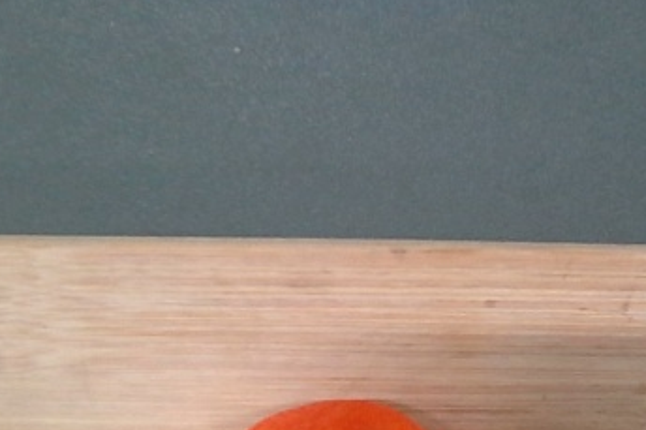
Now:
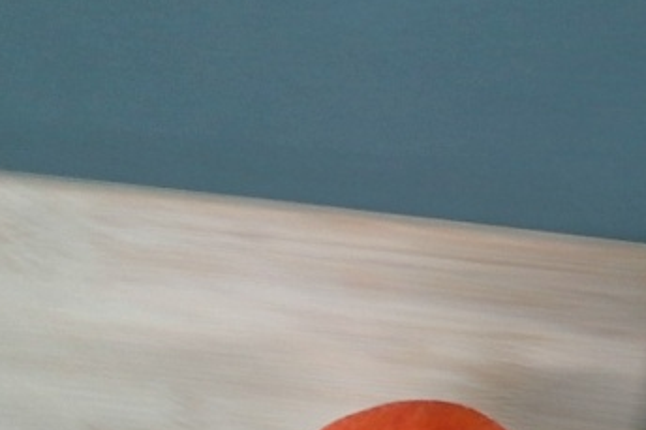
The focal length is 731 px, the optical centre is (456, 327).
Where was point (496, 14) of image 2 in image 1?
out of view
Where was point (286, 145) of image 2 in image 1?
[366, 167]
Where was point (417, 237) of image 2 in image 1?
[560, 269]
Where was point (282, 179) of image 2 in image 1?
[363, 213]
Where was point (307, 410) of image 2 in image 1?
out of view
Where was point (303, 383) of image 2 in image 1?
out of view
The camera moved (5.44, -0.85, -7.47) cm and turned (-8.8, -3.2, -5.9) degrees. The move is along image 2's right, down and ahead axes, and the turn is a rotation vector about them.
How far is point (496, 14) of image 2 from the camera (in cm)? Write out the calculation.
Match in image 1: out of view, so can't triangulate
Depth ≈ 24.4 cm
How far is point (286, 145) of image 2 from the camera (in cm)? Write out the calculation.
Match in image 1: (366, 167)
Lens distortion: small
Corrected for the turn = (366, 167) rotated by (8.8, 3.2, 5.9) degrees = (427, 39)
Shift in x = 427 − 286 = 141 px
Pixels from centre = 427 − 456 = -29 px
Depth = (focal length × move right − pixels from centre × move ahead) ÷ shift = (731 × 5.44 − (-29) × (-7.47)) ÷ 141 = (3976.64 − 216.63) ÷ 141 = 3760.01 ÷ 141 = 26.7 cm
